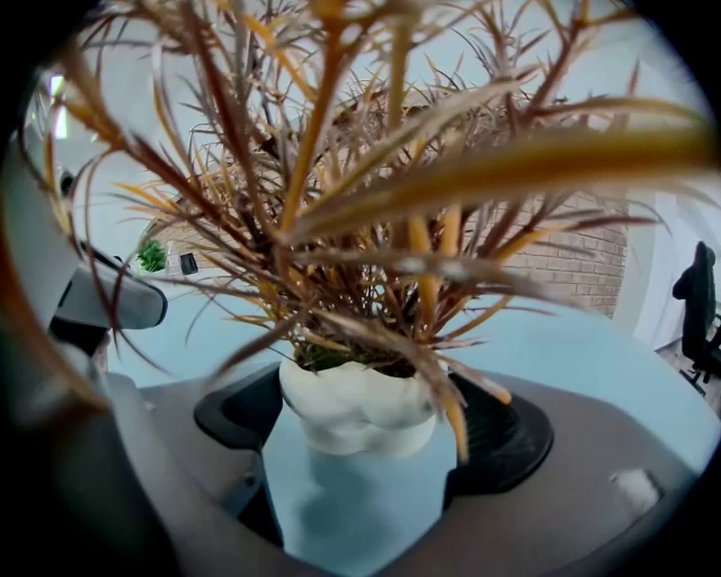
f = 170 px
### what depth is the spot at pixel [241, 336] at
Give it in cm. Reply in plain English.
Looks like 21.8 cm.

